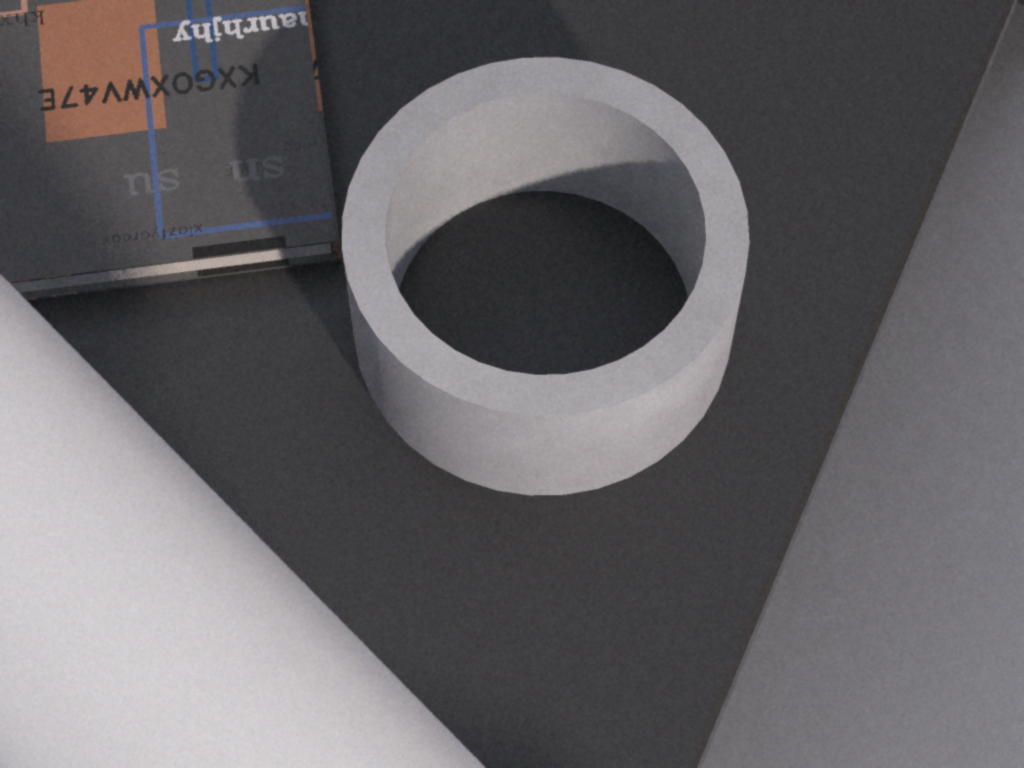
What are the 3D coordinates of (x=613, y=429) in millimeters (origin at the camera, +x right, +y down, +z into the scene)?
(24, 11, 548)

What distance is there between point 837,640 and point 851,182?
0.630 metres

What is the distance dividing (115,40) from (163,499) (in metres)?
0.367

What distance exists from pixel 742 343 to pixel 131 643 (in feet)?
1.141

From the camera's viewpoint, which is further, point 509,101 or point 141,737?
point 509,101

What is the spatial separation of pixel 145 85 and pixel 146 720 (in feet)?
1.220

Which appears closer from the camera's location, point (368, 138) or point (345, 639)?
point (345, 639)

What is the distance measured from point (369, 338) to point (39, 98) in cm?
12.5

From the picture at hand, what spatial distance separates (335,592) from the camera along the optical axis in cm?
56.7

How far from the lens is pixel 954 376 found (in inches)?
50.26

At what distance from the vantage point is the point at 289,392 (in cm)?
59.0

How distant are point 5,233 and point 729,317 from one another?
0.187 metres

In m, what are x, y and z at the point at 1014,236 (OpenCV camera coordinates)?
(0.281, -0.083, 1.313)

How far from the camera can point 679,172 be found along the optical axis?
22.37 inches

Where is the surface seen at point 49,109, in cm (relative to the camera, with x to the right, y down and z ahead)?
(-12.0, -7.1, 61.1)

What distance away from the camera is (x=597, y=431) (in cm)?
54.6

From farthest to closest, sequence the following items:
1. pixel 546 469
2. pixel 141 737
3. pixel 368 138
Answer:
pixel 368 138 > pixel 546 469 > pixel 141 737

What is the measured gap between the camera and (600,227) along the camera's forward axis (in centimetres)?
61.0

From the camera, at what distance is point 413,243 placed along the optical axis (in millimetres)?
600

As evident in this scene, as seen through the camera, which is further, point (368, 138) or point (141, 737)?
point (368, 138)

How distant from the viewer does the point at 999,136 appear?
1341 millimetres

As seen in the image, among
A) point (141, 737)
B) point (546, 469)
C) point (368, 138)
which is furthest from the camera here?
point (368, 138)

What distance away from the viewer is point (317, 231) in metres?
0.596
